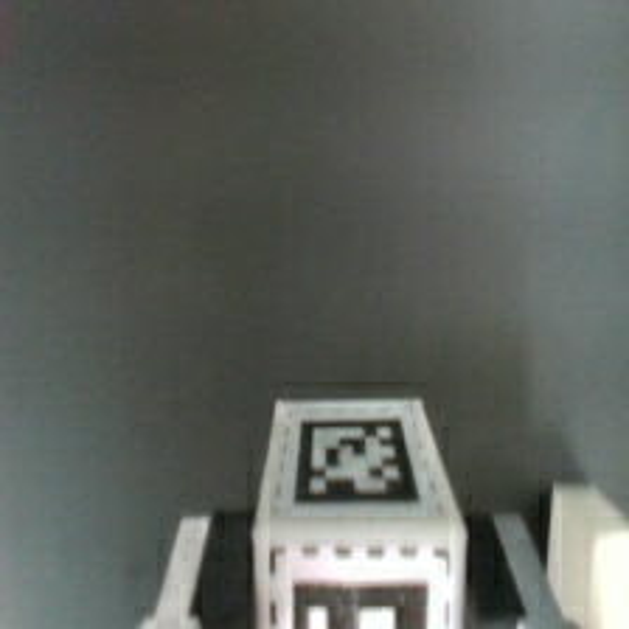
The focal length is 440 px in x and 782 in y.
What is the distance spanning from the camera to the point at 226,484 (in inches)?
7.97

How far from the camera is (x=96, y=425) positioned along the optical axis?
0.20m

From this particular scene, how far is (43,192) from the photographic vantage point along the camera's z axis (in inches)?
7.31

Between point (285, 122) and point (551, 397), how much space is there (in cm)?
14.2

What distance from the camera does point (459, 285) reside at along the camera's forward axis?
20.0cm

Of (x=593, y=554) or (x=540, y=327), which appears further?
(x=540, y=327)

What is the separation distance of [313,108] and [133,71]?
7.4 centimetres

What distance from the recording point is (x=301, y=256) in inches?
7.66

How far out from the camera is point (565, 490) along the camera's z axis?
210 mm

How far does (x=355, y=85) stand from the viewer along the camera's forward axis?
0.619ft

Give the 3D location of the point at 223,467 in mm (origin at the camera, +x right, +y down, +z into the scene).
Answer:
(-44, 40, 202)

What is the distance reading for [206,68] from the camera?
0.18 meters

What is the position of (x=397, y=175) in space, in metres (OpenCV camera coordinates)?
(0.034, -0.033, 0.194)

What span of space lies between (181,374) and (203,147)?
0.187 feet

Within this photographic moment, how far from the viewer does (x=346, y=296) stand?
0.648 ft

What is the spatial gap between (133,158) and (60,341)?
0.181 ft

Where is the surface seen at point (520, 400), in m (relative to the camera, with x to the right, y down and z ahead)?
(0.094, 0.024, 0.207)

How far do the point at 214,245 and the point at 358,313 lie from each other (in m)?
0.07

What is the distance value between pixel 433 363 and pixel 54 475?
0.564ft
